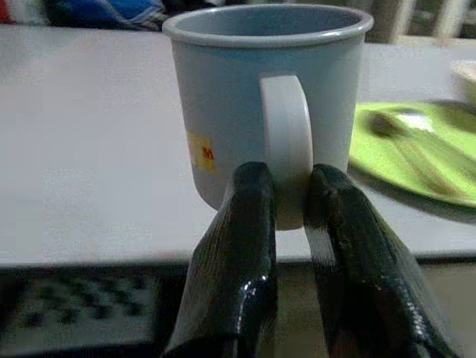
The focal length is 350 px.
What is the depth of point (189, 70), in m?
0.126
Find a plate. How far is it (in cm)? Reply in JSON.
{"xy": [374, 154], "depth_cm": 36.3}
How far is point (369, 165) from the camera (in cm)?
33.5
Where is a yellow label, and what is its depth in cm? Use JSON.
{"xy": [201, 149], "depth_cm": 14.2}
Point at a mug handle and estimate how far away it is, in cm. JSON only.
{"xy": [288, 127], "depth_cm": 9.1}
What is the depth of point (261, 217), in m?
0.070
